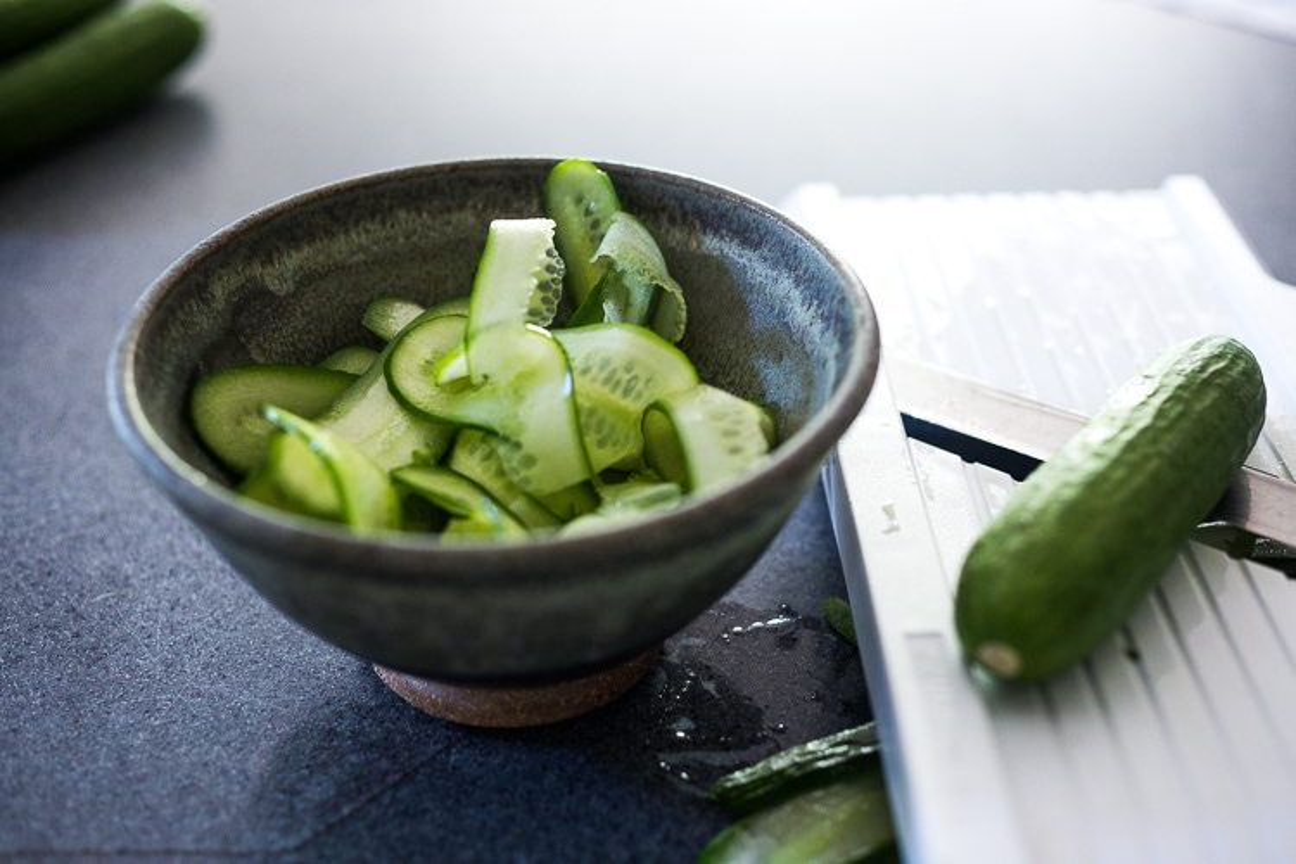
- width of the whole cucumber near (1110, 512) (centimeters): 3.3
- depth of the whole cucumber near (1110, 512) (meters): 0.361
